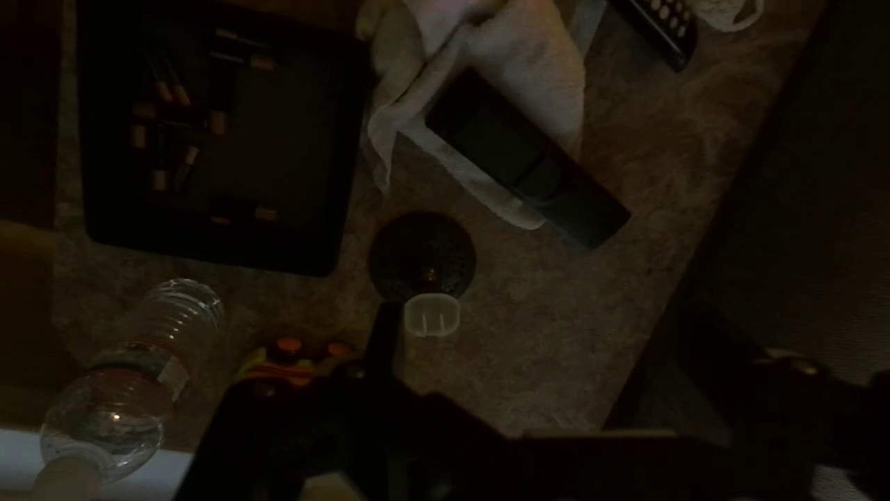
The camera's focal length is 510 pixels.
1. Do you know how wide the dark remote at pixel column 528, row 161 is, in centimetres? Number only.
5.0
2. What's the distance to the white cloth at pixel column 528, row 48 from the camera position, in centimetres? Number only.
31.9
